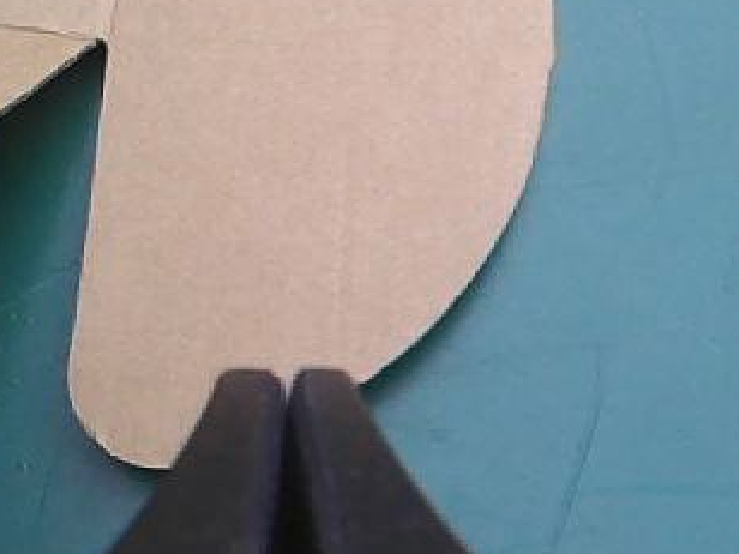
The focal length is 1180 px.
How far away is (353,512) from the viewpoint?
0.303 ft

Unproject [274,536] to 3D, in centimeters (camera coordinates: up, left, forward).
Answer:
(-2.0, 0.8, 9.6)

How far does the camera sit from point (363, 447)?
0.103 metres

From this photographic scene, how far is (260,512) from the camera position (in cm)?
9.3

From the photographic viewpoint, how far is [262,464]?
9.9cm

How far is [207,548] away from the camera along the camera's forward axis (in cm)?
8.6

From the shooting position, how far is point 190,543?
8.7 centimetres

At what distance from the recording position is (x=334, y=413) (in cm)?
10.9

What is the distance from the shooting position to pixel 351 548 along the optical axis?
0.088 meters

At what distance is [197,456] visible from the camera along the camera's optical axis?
0.326ft
